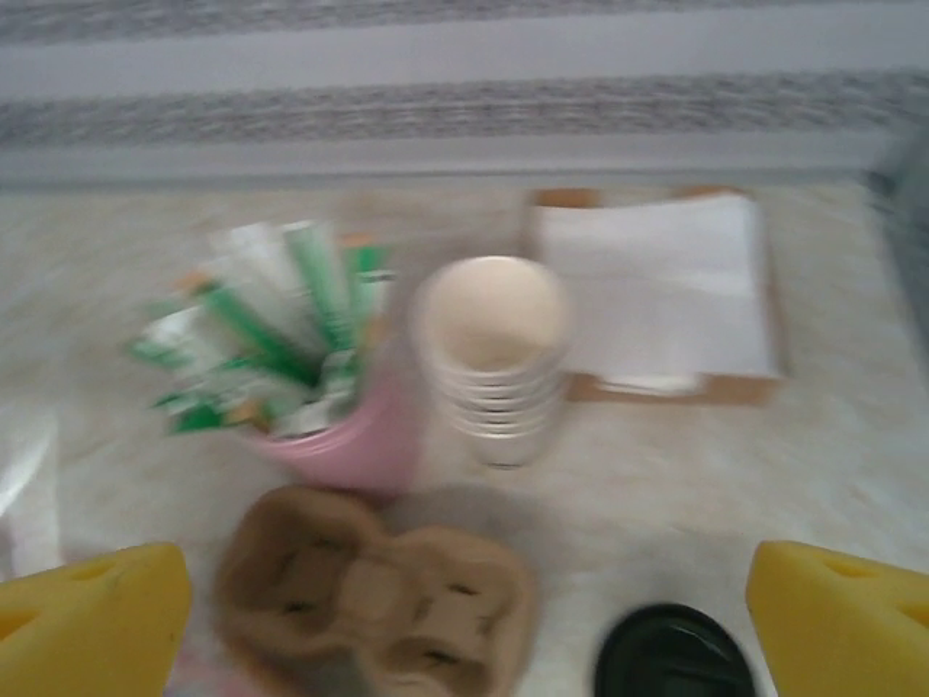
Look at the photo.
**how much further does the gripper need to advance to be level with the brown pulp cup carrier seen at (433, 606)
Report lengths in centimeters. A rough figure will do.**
Approximately 21 centimeters.

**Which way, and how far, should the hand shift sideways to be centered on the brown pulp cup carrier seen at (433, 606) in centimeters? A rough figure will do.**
It's 2 centimeters to the left.

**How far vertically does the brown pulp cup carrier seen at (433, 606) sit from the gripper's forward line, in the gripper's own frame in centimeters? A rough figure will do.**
A correction of 26 centimeters down.

